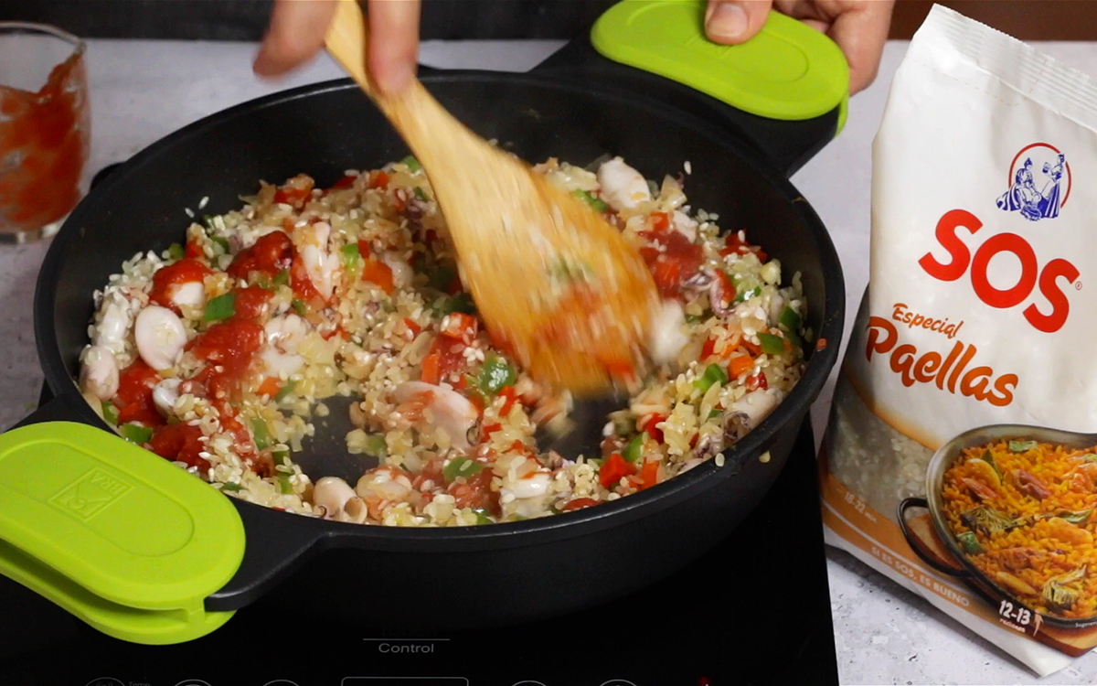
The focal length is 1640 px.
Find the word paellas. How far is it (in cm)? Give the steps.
Location: (939, 366)
Edges: (868, 338), (1013, 395)
Span in the image = √((1013 - 868)² + (395 - 338)²) = 156 px
True span ≈ 5.4 cm
Distance from the camera = focal length · true span / span in the image = 1640 · 5.4 / 156 = 56.8 cm
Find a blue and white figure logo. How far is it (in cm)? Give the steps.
Location: (1037, 182)
Edges: (1025, 218), (1051, 146)
Span in the image = √((1051 - 1025)² + (218 - 146)²) = 77 px
True span ≈ 2.5 cm
Distance from the camera = focal length · true span / span in the image = 1640 · 2.5 / 77 = 53.2 cm
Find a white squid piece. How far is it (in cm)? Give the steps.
Location: (443, 408)
Edges: (404, 382), (471, 428)
Span in the image = √((471 - 404)² + (428 - 382)²) = 81 px
True span ≈ 3.1 cm
Distance from the camera = focal length · true span / span in the image = 1640 · 3.1 / 81 = 62.8 cm
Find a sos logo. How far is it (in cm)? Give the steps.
Location: (983, 260)
Edges: (936, 235), (1070, 306)
Span in the image = √((1070 - 936)² + (306 - 235)²) = 152 px
True span ≈ 5.1 cm
Distance from the camera = focal length · true span / span in the image = 1640 · 5.1 / 152 = 55.0 cm
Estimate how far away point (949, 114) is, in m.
0.546
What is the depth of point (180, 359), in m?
0.651
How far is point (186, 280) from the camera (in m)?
0.669
